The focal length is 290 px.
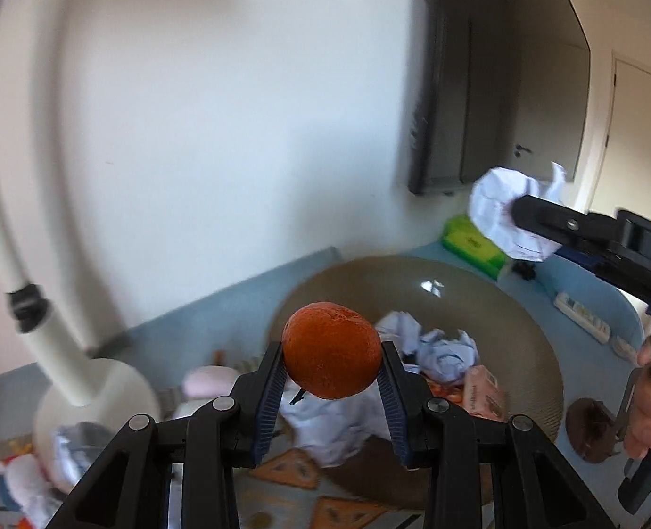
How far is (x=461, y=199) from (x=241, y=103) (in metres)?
0.429

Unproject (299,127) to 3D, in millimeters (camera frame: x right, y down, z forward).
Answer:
(-27, -141, 273)

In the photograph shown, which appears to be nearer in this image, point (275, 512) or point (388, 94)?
point (275, 512)

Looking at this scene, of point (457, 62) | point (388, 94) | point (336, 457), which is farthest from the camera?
point (388, 94)

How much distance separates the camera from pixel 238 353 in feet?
0.915

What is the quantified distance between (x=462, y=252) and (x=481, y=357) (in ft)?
0.836

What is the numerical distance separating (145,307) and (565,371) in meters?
0.521

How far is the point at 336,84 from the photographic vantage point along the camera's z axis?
267mm

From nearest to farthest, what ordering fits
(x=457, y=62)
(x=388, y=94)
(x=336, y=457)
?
(x=336, y=457)
(x=457, y=62)
(x=388, y=94)

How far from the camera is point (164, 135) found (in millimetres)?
205

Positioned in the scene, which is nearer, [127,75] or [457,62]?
[127,75]

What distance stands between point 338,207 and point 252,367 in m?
0.211

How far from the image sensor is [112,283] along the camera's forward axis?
236mm

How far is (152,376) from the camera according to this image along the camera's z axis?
0.239 metres

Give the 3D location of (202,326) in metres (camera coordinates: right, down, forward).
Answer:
(-0.138, 0.069, 0.300)

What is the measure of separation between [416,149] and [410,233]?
0.220 m

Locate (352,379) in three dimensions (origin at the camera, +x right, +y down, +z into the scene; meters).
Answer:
(0.010, 0.042, 0.101)

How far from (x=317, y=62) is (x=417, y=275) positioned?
25.2 cm

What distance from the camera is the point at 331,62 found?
0.820 ft

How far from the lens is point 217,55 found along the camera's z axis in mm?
191

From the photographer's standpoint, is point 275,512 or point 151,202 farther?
point 151,202

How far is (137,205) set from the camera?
22.0cm

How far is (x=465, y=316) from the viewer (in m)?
0.280
